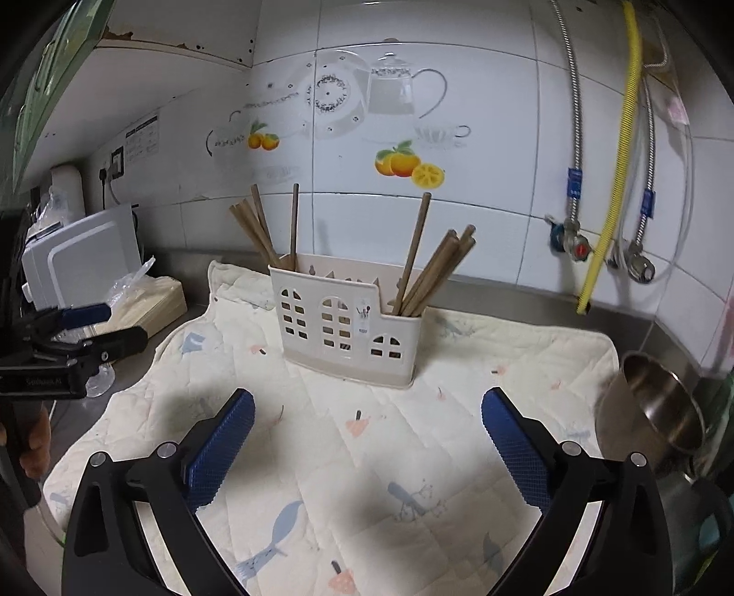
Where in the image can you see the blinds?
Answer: Not found.
